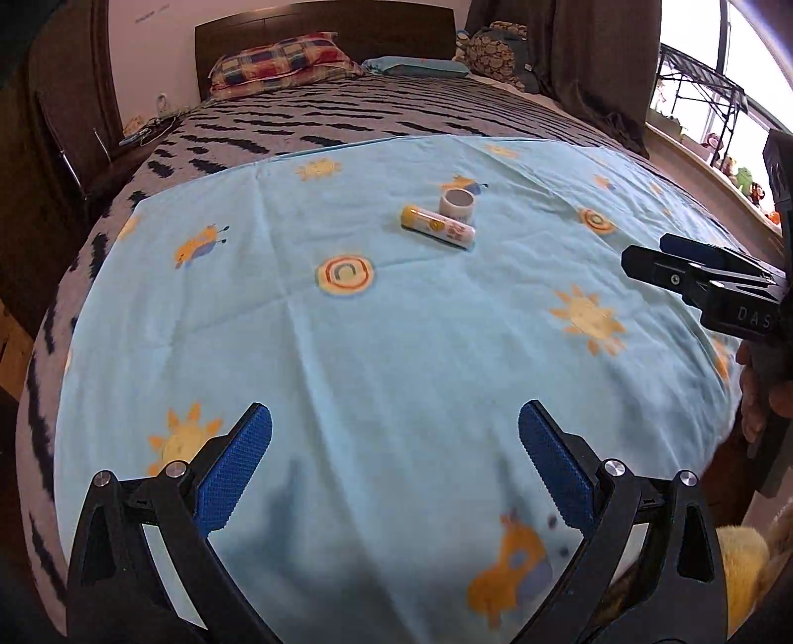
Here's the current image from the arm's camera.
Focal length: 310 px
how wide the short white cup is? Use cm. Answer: 3.1cm wide.
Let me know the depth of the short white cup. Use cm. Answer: Approximately 26.8cm.
